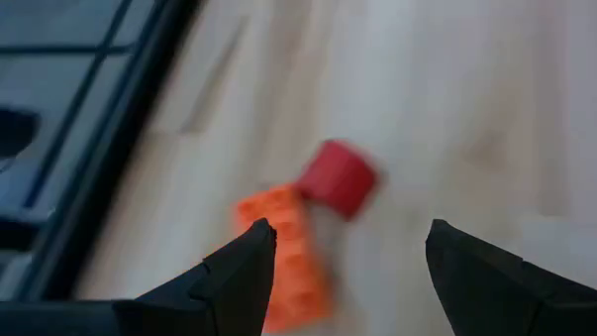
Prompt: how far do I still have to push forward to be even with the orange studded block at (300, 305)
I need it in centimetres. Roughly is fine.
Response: 1 centimetre ahead.

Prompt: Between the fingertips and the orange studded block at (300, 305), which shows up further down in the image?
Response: The orange studded block at (300, 305) is further down in the image.

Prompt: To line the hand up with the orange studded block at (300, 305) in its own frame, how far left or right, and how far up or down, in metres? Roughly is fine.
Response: Shift 0.02 metres left and 0.04 metres down.

